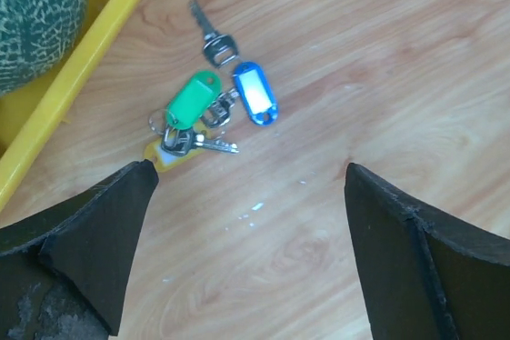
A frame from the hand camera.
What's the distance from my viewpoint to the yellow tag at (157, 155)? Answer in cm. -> It's about 27.1 cm away.
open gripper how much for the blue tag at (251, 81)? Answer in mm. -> Looks like 23 mm.
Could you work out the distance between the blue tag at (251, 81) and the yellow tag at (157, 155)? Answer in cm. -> About 8.5 cm, straight-line.
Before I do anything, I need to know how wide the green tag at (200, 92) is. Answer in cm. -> Maybe 2.2 cm.
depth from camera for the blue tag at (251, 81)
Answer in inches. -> Close to 11.2 in.
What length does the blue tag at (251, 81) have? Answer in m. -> around 0.048 m
